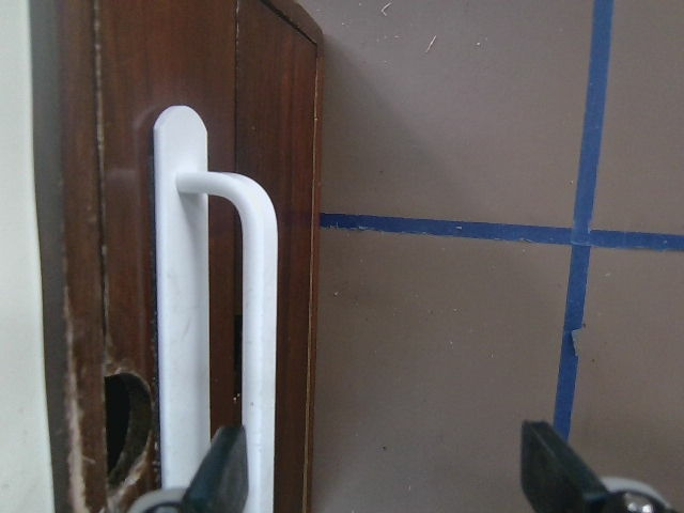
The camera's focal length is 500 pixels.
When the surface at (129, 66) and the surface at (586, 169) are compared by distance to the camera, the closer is the surface at (129, 66).
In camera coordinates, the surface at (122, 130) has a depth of 143 millimeters.
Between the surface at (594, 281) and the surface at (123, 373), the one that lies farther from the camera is the surface at (594, 281).
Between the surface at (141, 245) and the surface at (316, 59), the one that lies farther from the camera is the surface at (316, 59).
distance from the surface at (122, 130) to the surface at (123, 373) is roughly 73 millimeters
